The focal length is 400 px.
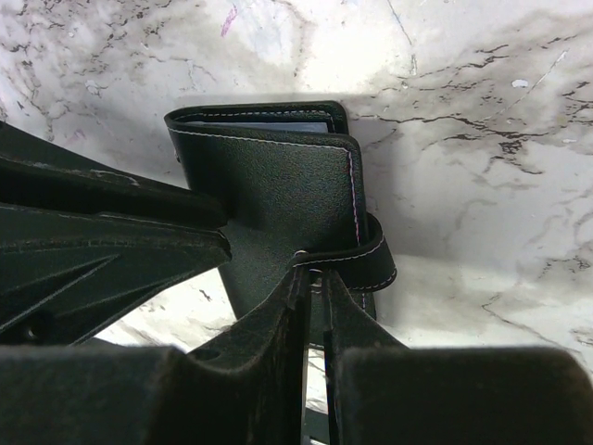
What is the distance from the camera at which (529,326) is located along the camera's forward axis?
0.143m

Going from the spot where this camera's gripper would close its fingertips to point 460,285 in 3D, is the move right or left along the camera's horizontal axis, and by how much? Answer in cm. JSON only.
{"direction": "right", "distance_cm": 5.5}

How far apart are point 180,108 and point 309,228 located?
7.1cm

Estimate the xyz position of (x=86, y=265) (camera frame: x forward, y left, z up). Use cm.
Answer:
(13.4, 6.7, -1.4)

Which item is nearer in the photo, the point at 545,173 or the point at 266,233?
the point at 545,173

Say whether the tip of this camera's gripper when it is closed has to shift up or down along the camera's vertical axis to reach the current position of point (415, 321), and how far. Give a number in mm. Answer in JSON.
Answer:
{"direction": "down", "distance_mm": 23}

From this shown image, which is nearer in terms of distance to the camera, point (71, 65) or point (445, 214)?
point (445, 214)

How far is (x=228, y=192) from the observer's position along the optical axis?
0.159 meters

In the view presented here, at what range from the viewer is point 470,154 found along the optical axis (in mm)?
118

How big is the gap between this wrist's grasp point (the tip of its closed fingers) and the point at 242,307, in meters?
0.067

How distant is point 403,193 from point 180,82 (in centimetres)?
9.3

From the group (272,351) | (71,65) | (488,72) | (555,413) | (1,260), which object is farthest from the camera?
(71,65)

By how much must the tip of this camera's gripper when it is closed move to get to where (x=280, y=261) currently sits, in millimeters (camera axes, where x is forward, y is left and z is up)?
(19, 14, 3)

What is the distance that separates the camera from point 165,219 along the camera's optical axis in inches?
5.95

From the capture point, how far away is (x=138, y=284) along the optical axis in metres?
0.147

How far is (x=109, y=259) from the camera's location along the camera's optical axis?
13.4 cm

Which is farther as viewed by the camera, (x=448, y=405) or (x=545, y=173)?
(x=545, y=173)

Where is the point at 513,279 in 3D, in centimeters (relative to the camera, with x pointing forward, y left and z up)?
(13.5, -7.6, -2.0)

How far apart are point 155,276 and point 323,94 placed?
0.282 ft

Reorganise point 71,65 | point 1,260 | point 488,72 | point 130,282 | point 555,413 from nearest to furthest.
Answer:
point 555,413
point 488,72
point 1,260
point 130,282
point 71,65

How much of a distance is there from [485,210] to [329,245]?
5.5 cm

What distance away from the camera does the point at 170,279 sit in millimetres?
149

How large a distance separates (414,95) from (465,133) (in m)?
0.019

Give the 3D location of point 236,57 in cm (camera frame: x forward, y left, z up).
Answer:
(13.8, 2.0, 5.6)

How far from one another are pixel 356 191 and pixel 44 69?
156mm

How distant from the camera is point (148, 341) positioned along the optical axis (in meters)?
0.325

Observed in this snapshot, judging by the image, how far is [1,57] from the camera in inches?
7.81
